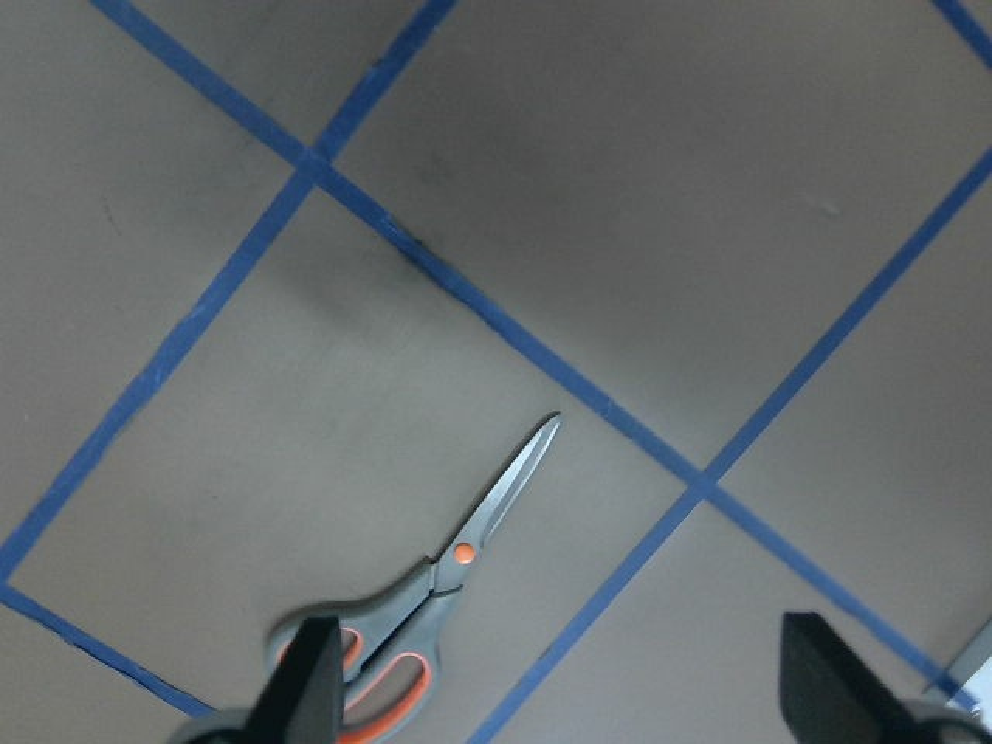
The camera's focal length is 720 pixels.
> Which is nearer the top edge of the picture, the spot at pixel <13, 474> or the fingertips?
The spot at pixel <13, 474> is nearer the top of the picture than the fingertips.
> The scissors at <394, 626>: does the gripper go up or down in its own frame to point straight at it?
Move down.
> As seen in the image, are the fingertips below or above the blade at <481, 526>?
The fingertips appear below the blade at <481, 526> in the image.
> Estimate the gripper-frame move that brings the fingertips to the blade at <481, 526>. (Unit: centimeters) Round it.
Move the gripper 2 cm to the left, 4 cm down and 19 cm forward.
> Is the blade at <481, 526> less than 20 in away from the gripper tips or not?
Yep
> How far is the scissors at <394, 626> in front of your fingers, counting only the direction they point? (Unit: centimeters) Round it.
18 cm in the pointing direction.
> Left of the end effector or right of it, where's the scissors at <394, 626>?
I'd say left.
